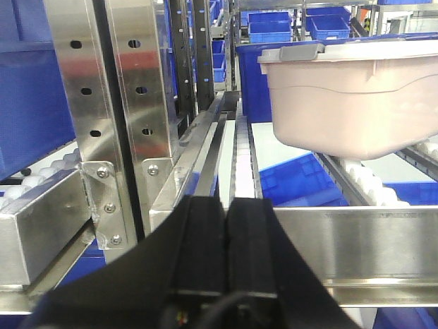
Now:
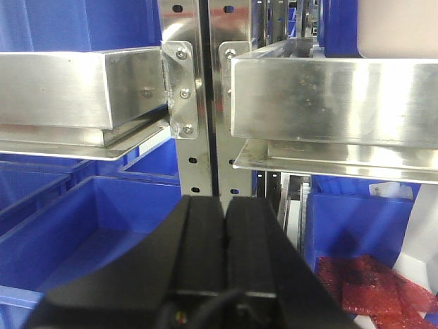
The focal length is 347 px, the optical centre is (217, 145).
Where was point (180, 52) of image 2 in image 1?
[102, 172]
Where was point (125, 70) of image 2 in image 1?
[42, 215]
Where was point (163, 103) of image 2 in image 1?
[87, 219]
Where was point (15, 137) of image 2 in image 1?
out of view
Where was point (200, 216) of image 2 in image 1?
on the gripper
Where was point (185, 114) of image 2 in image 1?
[112, 226]
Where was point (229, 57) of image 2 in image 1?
[152, 173]
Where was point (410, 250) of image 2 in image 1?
hidden
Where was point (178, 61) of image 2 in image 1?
[99, 180]
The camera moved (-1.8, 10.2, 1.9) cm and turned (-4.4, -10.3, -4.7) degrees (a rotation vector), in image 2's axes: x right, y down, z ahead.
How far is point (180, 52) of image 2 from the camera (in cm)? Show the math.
Match in image 1: (102, 172)
Lens distortion: small
Without the rotation = (102, 172) rotated by (4.4, 10.3, 4.7) degrees = (167, 138)
Parallax in y = 138 - 52 = 86 px
Pixels from centre = 138 - 145 = -7 px
Depth = (focal length × move down - pixels from centre × move ahead) / parallax = (347 × 10.2 - (-7) × 1.9) / 86 = (3539.4 - (-13.3)) / 86 = 3552.7 / 86 = 41.3 cm
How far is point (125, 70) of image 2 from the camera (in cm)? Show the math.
Match in image 1: (42, 215)
Lens distortion: small
Without the rotation = (42, 215) rotated by (4.4, 10.3, 4.7) degrees = (112, 173)
Parallax in y = 173 - 70 = 103 px
Pixels from centre = 173 - 145 = 28 px
Depth = (focal length × move down - pixels from centre × move ahead) / parallax = (347 × 10.2 - 28 × 1.9) / 103 = (3539.4 - 53.2) / 103 = 3486.2 / 103 = 33.8 cm
